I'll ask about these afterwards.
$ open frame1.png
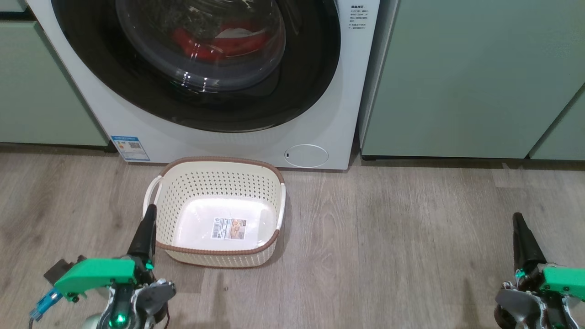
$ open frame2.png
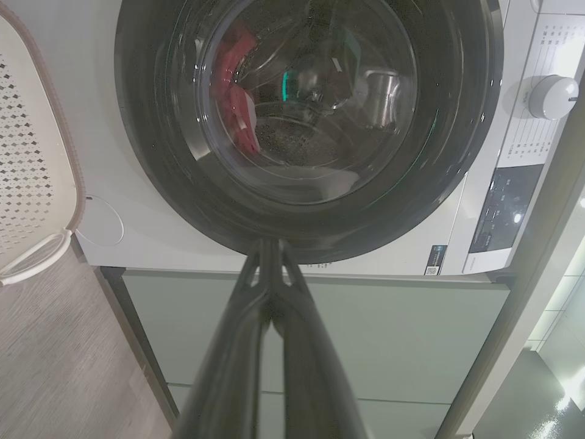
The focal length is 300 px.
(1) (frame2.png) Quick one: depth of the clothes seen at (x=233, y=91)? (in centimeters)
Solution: The z-distance from the camera to the clothes seen at (x=233, y=91) is 53.5cm.
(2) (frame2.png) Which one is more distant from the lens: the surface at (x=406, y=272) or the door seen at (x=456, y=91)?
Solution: Seen from the camera, of the surface at (x=406, y=272) and the door seen at (x=456, y=91) the further one is the surface at (x=406, y=272).
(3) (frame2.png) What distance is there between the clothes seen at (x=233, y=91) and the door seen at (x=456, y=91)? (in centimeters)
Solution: As the crow flies, the clothes seen at (x=233, y=91) to the door seen at (x=456, y=91) is 35.1cm.
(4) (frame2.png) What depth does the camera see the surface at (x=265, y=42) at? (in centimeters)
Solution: The range from the camera to the surface at (x=265, y=42) is 48.9cm.
